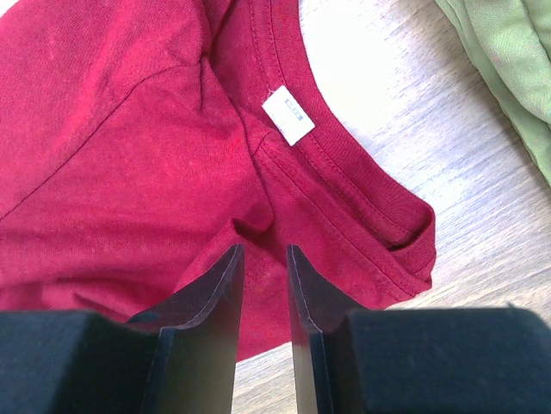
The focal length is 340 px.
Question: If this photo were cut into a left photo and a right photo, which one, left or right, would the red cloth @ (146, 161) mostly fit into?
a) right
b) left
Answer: b)

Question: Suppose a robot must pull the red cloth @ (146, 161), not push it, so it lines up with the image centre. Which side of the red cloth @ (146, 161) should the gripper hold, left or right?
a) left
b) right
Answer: b)

